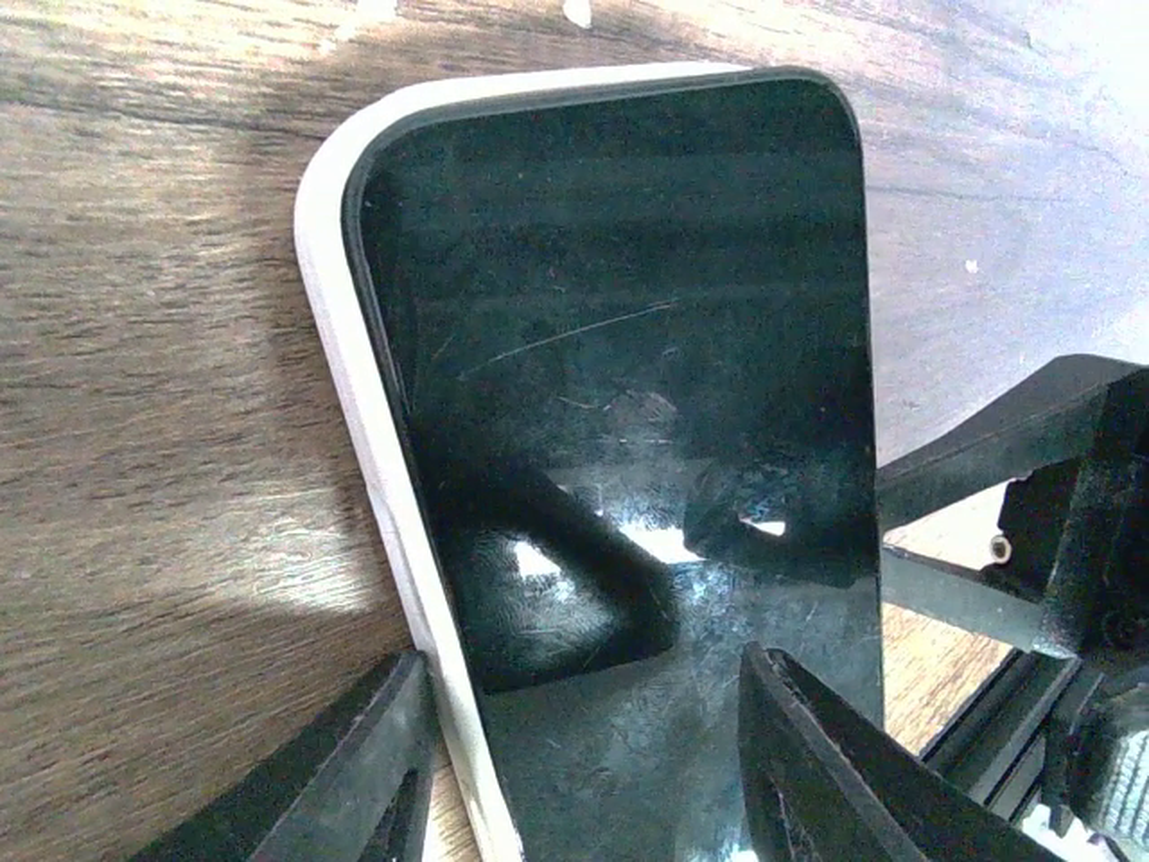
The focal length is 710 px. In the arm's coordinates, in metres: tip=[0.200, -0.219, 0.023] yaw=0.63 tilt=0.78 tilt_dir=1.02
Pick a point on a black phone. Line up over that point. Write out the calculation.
Black phone: at (629, 395)
Where the gripper would land: (586, 693)
Error right in the image ≈ 0.005 m
Error up in the image ≈ 0.039 m
Image right, in the arm's axes = (cos(yaw), sin(yaw)) = (cos(0.63), sin(0.63)) = (0.808, 0.589)
Image up, in the arm's axes = (-sin(yaw), cos(yaw)) = (-0.589, 0.808)
Move = error right × image right + error up × image up = 0.005 × (0.808, 0.589) + 0.039 × (-0.589, 0.808) = (-0.019, 0.034) m
New position = tip + move = (0.200, -0.219) + (-0.019, 0.034) = (0.181, -0.185) m
Distance to move = √((-0.019)² + 0.034²) = 0.039 m
Lined up before moving (within 0.02 m)? 0.039 ≥ 0.02, so no
